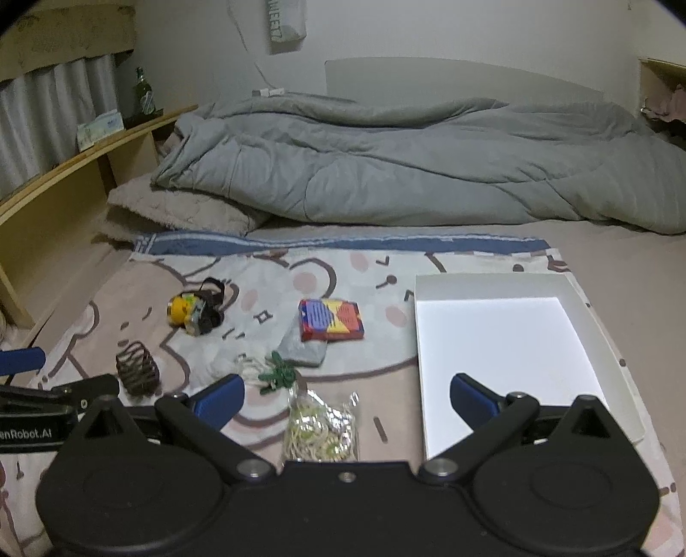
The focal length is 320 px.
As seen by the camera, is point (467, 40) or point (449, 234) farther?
point (467, 40)

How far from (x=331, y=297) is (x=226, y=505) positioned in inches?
19.25

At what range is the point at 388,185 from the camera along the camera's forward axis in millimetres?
716

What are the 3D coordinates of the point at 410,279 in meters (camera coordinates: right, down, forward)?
(0.105, -0.028, 0.542)

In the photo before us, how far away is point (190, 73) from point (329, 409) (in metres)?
1.41

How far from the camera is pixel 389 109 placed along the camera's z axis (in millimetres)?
881

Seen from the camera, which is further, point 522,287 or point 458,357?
point 522,287

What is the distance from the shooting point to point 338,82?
1005 millimetres

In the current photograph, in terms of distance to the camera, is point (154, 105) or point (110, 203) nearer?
point (110, 203)

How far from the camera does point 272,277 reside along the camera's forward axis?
1.909 ft

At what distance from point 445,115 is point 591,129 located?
549 mm

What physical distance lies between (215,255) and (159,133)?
746 millimetres

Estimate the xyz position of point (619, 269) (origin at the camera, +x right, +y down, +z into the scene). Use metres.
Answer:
(0.614, -0.060, 0.530)

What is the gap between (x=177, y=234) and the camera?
67.3cm

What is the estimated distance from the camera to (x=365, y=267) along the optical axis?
1.845 ft

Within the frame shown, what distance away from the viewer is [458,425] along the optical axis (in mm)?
335

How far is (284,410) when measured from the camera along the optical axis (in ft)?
1.22
